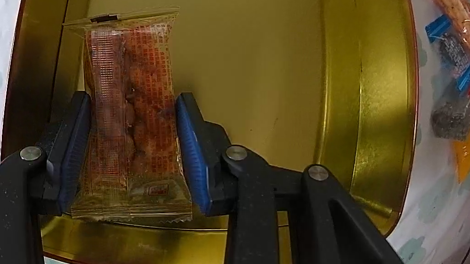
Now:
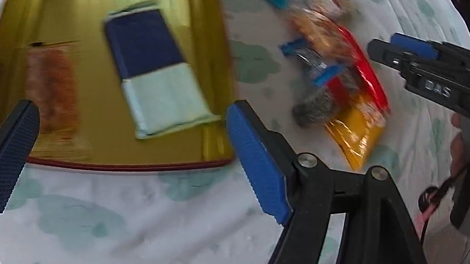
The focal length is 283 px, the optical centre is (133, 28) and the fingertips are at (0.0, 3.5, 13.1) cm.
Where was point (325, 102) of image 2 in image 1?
[469, 118]
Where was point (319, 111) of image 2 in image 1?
[462, 128]
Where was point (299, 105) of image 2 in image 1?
[443, 113]
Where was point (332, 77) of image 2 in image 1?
out of view
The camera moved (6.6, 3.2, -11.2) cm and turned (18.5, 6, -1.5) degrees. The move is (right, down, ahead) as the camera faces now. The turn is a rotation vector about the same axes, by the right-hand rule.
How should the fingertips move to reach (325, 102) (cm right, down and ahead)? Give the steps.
Match in image 1: (469, 118)
Lens distortion: too large to triangulate
Depth by eye ≈ 18.5 cm
Right of the camera ≈ 15.5 cm
Down from the camera ≈ 6.0 cm
Offset = (right, down, depth) − fingertips = (15.5, 6.0, 18.5) − (0.0, 3.5, 13.1) = (15.5, 2.5, 5.4) cm
Would closing now pinch that exact spot? no
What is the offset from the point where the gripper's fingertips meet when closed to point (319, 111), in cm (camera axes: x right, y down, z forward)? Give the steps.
Match in image 1: (462, 128)
Lens distortion: too large to triangulate
Depth by eye ≈ 18.2 cm
Right of the camera ≈ 14.8 cm
Down from the camera ≈ 6.6 cm
Offset = (right, down, depth) − fingertips = (14.8, 6.6, 18.2) − (0.0, 3.5, 13.1) = (14.8, 3.1, 5.1) cm
Would closing now pinch that exact spot? no
